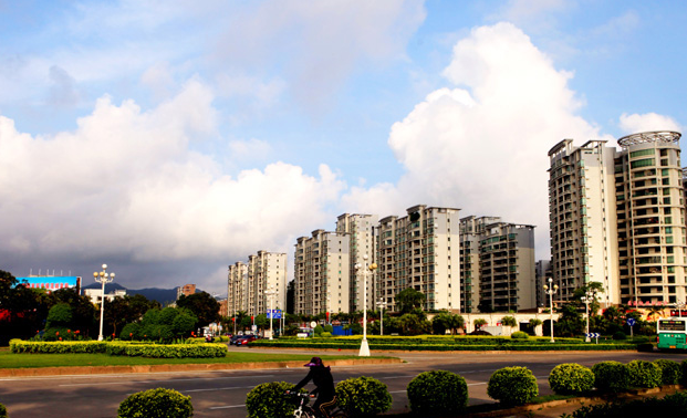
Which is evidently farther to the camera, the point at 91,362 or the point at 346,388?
the point at 91,362

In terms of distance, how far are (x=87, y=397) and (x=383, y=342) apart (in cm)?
3381

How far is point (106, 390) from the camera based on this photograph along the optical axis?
16.8 meters

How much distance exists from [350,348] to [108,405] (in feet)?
95.5

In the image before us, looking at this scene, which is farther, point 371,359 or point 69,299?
point 69,299

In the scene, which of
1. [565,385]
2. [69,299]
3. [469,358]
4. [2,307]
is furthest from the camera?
[69,299]

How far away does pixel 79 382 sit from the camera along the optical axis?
19.2 meters

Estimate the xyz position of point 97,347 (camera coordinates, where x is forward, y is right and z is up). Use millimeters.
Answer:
(30679, -13041, -7350)

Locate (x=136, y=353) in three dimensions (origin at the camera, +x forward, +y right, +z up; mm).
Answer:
(27420, -9805, -6820)

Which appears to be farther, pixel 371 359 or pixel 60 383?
pixel 371 359

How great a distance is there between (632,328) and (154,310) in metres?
59.5

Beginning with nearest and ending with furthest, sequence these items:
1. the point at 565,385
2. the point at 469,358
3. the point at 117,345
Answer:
the point at 565,385 → the point at 117,345 → the point at 469,358

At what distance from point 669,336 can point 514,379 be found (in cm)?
4125

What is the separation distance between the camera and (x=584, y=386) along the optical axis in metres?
15.2

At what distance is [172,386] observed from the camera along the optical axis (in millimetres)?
18152

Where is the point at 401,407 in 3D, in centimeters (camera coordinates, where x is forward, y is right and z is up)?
(1385, 135, -469)

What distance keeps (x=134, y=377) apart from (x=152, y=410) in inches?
538

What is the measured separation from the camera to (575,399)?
1475 centimetres

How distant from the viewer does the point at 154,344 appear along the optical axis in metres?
28.7

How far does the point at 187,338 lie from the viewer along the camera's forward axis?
3314 cm

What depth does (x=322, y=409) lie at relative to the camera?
924cm

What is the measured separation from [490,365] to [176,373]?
53.6 feet

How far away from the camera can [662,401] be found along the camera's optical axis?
25.8ft
